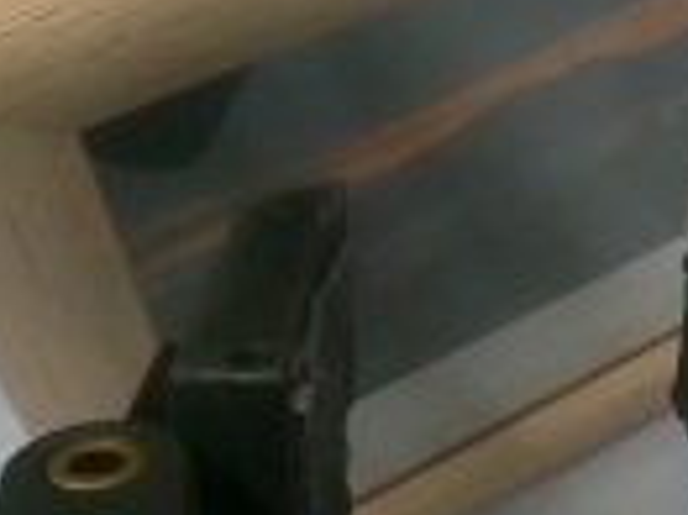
Compare the spot at pixel (x=669, y=465) with the spot at pixel (x=123, y=428): which one is closer to the camera? Of the spot at pixel (x=123, y=428) and the spot at pixel (x=669, y=465), the one nearer the lens is the spot at pixel (x=123, y=428).
the depth at the spot at pixel (x=60, y=76)? (Unit: centimetres) The distance between the lens and the spot at pixel (x=60, y=76) is 8.7 cm.
I'd like the distance from the camera to the spot at pixel (x=338, y=291). (Unit: centimetres) The depth of the spot at pixel (x=338, y=291) is 9.2 cm.
What's the z-distance of the spot at pixel (x=627, y=333) from the camera? (Unit: centimetres) The distance between the camera and the spot at pixel (x=627, y=333) comes out to 16.9 cm.
